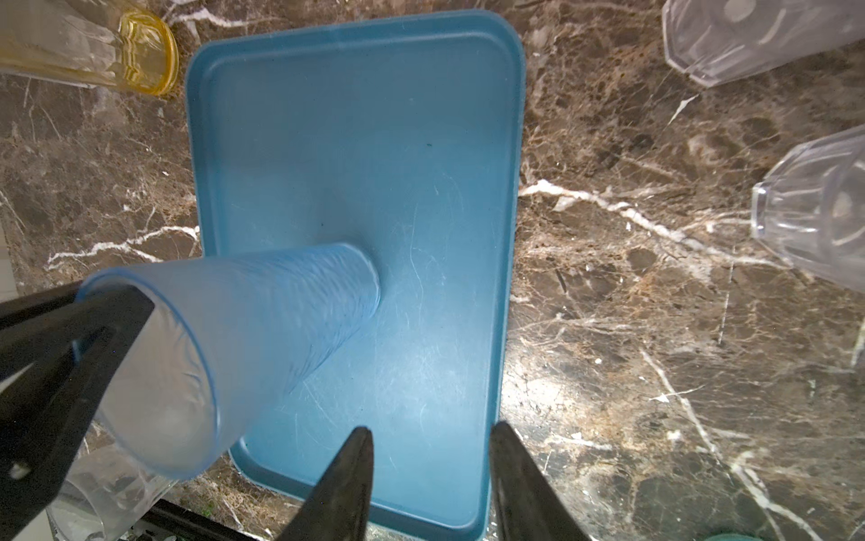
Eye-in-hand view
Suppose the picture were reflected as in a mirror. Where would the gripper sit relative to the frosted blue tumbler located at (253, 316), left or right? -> Left
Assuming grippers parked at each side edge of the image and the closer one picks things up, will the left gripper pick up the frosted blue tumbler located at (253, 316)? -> Yes
